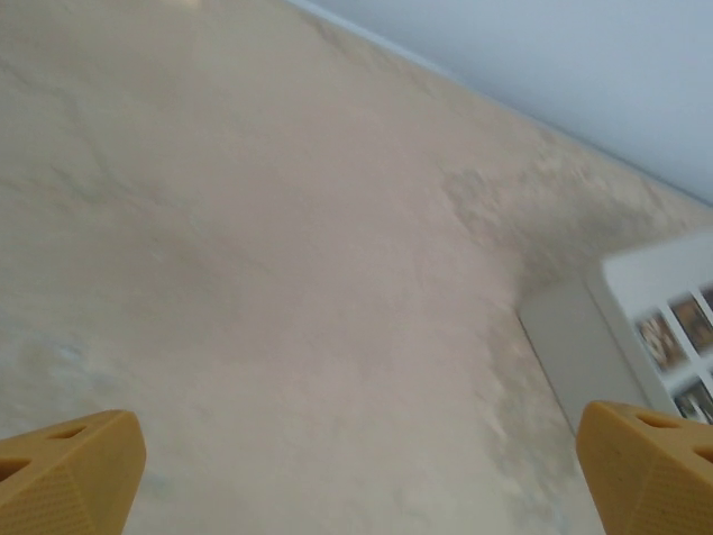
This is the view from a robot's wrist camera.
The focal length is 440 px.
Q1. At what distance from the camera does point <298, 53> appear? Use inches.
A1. 15.0 in

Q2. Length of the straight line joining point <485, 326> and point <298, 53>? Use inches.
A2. 11.1 in

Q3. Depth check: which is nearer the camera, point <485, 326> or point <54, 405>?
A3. point <54, 405>

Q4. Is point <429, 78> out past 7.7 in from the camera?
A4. yes

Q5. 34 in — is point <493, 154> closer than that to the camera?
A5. yes

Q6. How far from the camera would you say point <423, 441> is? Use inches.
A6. 11.0 in

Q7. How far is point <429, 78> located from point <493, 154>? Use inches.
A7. 4.1 in

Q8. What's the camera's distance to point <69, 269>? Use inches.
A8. 9.1 in

